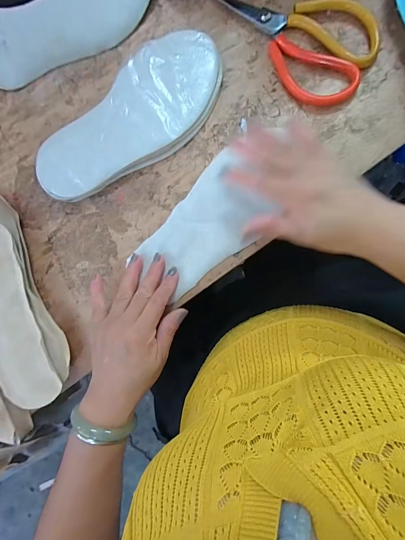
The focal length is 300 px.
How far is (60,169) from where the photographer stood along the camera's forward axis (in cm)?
36.0

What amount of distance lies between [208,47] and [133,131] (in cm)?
12.4

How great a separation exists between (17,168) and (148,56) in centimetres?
20.9

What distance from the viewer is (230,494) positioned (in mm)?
182

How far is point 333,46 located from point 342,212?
20.2 centimetres

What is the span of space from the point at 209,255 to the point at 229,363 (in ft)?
0.408

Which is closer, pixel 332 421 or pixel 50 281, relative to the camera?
pixel 332 421

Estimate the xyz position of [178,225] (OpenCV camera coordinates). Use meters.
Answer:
(-0.025, -0.050, 0.349)

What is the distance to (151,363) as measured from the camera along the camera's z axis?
316mm

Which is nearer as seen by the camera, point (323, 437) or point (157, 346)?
point (323, 437)

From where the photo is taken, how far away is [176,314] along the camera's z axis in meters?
0.327

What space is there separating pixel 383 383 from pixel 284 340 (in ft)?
0.420

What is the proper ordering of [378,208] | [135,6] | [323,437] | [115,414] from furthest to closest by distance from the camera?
[135,6] > [115,414] > [378,208] > [323,437]

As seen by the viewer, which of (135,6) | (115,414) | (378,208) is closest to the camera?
(378,208)

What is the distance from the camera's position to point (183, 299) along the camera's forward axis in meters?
0.350

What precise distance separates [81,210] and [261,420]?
1.025ft

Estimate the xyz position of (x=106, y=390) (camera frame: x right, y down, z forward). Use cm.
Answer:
(-10.0, 13.1, 32.0)

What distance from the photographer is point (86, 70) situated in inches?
15.12

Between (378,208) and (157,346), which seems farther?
(157,346)

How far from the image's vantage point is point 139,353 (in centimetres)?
31.3

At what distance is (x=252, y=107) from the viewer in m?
0.340

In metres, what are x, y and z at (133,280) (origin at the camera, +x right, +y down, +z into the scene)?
(-0.076, 0.014, 0.346)

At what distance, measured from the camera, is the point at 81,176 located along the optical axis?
35.8cm
